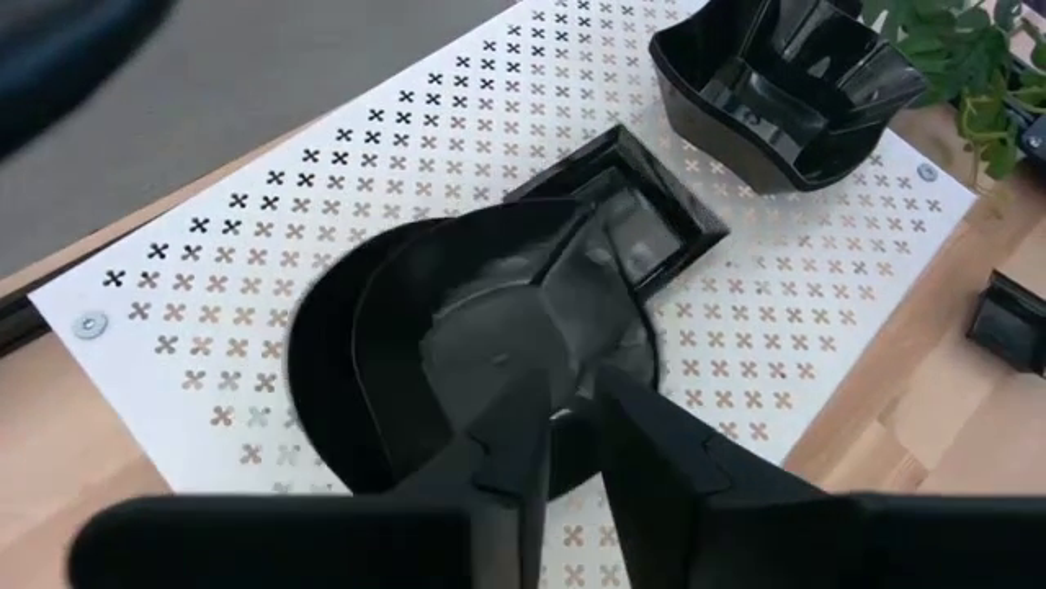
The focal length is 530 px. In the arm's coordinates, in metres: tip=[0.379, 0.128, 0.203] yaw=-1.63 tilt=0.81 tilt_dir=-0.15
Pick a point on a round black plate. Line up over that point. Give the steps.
Round black plate: at (474, 354)
Where the gripper would land: (535, 456)
Error right in the image ≈ -0.021 m
Error up in the image ≈ 0.027 m
Image right, in the arm's axes = (cos(yaw), sin(yaw)) = (cos(-1.63), sin(-1.63)) = (-0.059, -0.998)
Image up, in the arm's axes = (-sin(yaw), cos(yaw)) = (0.998, -0.059)
Move = error right · image right + error up · image up = -0.021 · (-0.059, -0.998) + 0.027 · (0.998, -0.059) = (0.028, 0.019) m
Target = tip + move = (0.379, 0.128) + (0.028, 0.019) = (0.407, 0.147) m
Length of the move = √(0.028² + 0.019²) = 0.034 m
Lined up already (within 0.02 m)? 0.034 ≥ 0.02, so no
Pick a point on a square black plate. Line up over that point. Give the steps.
Square black plate: at (630, 206)
Where the gripper would land: (535, 456)
Error right in the image ≈ 0.037 m
Error up in the image ≈ 0.094 m
Image right, in the arm's axes = (cos(yaw), sin(yaw)) = (cos(-1.63), sin(-1.63)) = (-0.059, -0.998)
Image up, in the arm's axes = (-sin(yaw), cos(yaw)) = (0.998, -0.059)
Move = error right · image right + error up · image up = 0.037 · (-0.059, -0.998) + 0.094 · (0.998, -0.059) = (0.092, -0.042) m
Target = tip + move = (0.379, 0.128) + (0.092, -0.042) = (0.471, 0.086) m
Length of the move = √(0.092² + (-0.042)²) = 0.101 m
Lined up already (within 0.02 m)? 0.101 ≥ 0.02, so no
